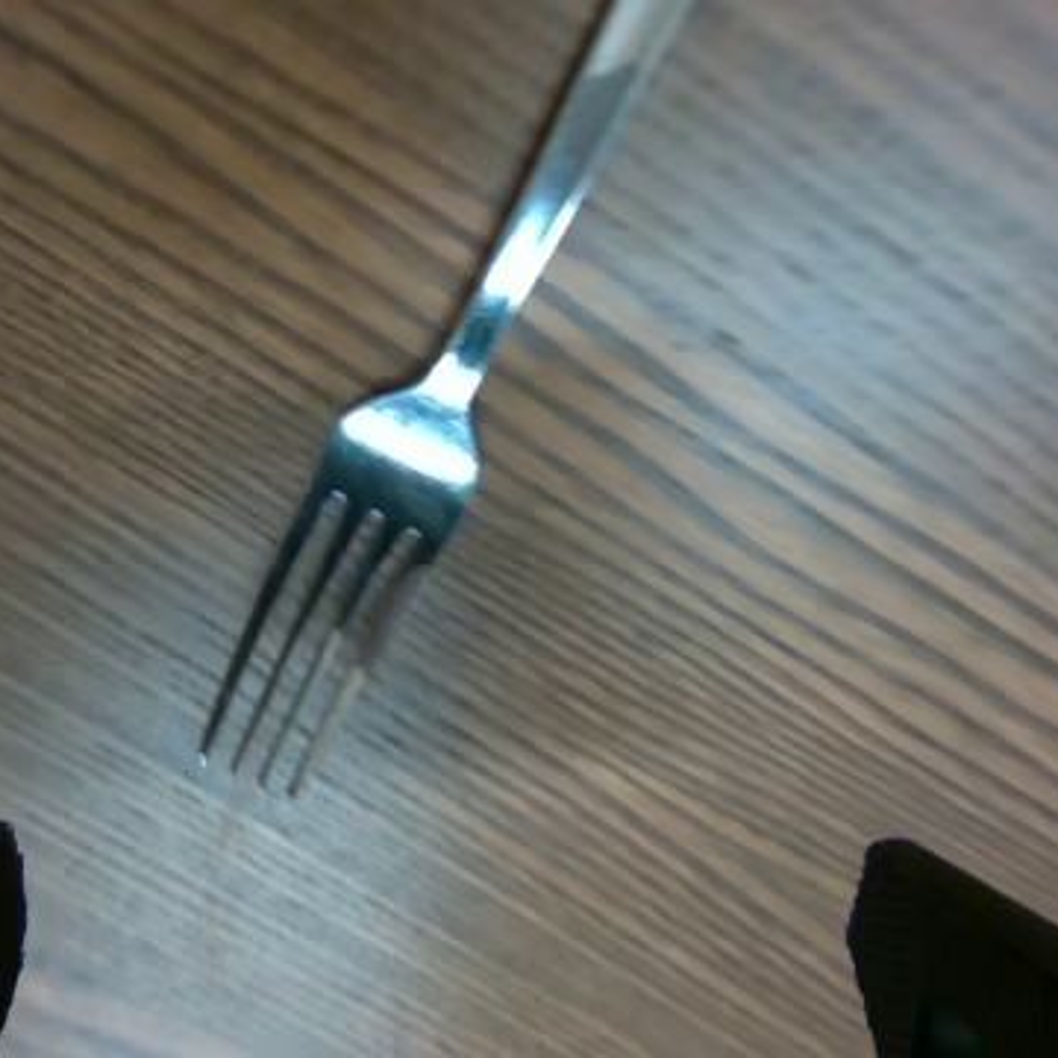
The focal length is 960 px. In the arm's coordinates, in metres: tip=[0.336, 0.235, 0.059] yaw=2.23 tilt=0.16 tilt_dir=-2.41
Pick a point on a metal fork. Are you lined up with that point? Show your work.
Metal fork: pixel (398, 471)
Spot straight below the gripper: (443, 616)
Gap right in the image ≈ -0.007 m
Gap up in the image ≈ 0.025 m
Image right, in the arm's axes = (cos(yaw), sin(yaw)) = (cos(2.23), sin(2.23)) = (-0.612, 0.790)
Image up, in the arm's axes = (-sin(yaw), cos(yaw)) = (-0.790, -0.612)
Move = gap right * image right + gap up * image up = -0.007 * (-0.612, 0.790) + 0.025 * (-0.790, -0.612) = (-0.015, -0.021) m
Target = tip + move = (0.336, 0.235) + (-0.015, -0.021) = (0.321, 0.214) m
Distance to move = sqrt((-0.015)^2 + (-0.021)^2) = 0.026 m
Lined up (within 0.02 m)? 0.026 >= 0.02, so no
